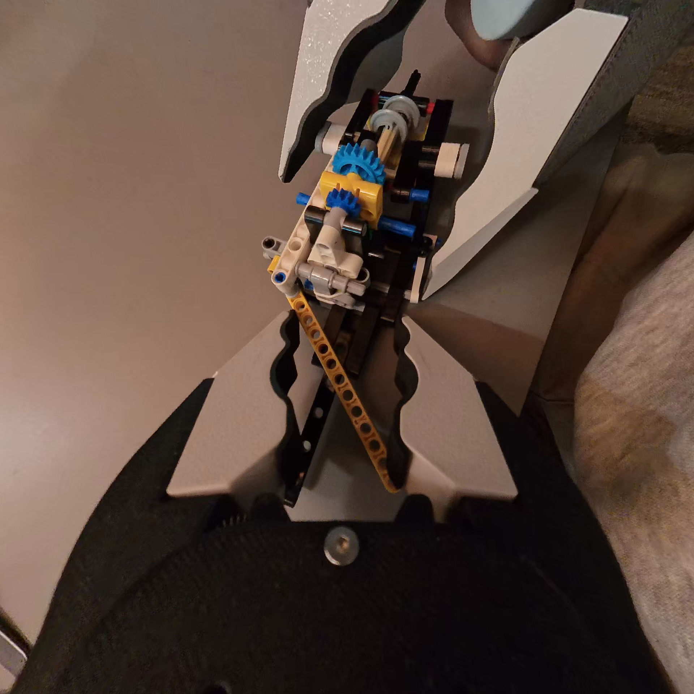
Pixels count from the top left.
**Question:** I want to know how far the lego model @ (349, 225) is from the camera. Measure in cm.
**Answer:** In this image, the depth of the lego model @ (349, 225) is roughly 11.0 cm.

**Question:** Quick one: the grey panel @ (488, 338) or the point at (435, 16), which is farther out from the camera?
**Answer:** Of the point at (435, 16) and the grey panel @ (488, 338), the camera is farther from the point at (435, 16).

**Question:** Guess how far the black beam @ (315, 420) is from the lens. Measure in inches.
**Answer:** Looking through the camera, the black beam @ (315, 420) is about 5.5 in away.

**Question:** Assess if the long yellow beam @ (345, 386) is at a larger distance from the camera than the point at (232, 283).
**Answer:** no

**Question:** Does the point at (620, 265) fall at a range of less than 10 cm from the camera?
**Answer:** no

